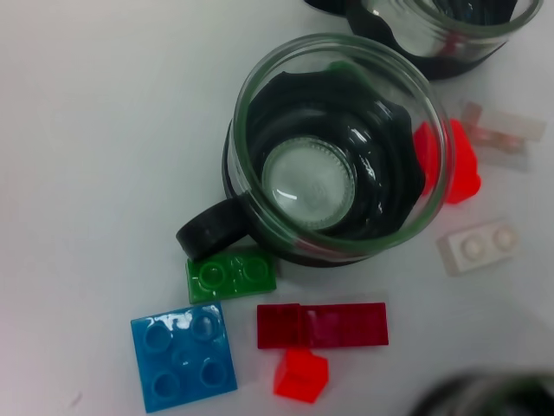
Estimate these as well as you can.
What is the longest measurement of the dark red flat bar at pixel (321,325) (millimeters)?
49 millimeters

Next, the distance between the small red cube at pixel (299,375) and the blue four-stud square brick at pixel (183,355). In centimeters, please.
4.1 centimeters

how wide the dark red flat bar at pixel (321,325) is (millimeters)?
16 millimeters

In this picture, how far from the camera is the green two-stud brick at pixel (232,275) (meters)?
0.194 meters

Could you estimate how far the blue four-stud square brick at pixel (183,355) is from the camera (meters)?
0.184 meters

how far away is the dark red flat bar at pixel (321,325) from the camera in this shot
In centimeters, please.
19.5 centimeters

